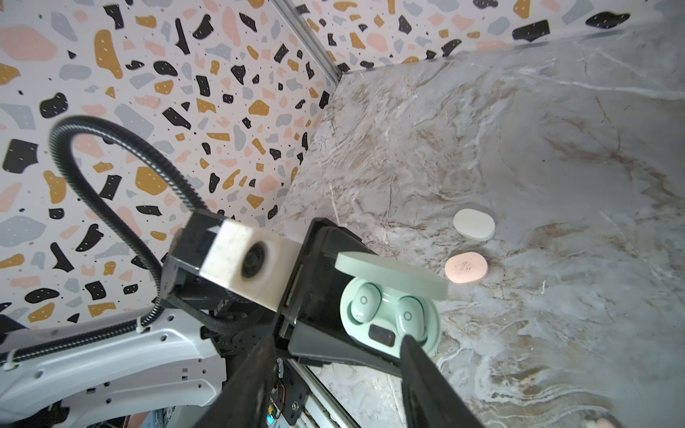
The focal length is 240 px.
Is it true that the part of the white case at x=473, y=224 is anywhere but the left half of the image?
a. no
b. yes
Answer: b. yes
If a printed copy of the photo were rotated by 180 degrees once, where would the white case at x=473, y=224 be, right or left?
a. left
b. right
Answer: a. left
